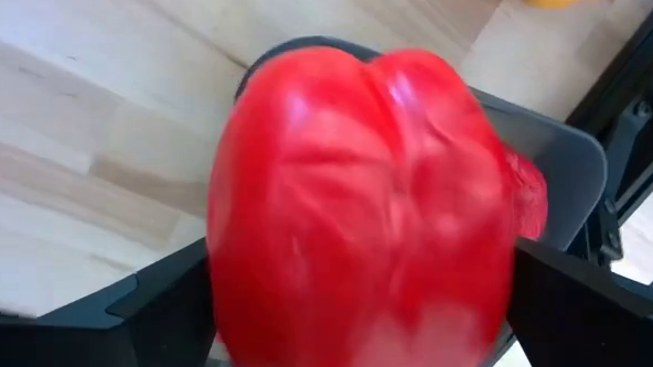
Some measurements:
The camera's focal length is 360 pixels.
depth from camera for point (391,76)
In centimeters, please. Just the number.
8.1
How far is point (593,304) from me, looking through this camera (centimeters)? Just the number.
6.5
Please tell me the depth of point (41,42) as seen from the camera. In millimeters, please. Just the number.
161
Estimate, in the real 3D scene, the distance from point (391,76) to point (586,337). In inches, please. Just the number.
2.6
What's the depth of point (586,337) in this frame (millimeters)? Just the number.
68
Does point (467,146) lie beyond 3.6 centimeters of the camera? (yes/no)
Yes
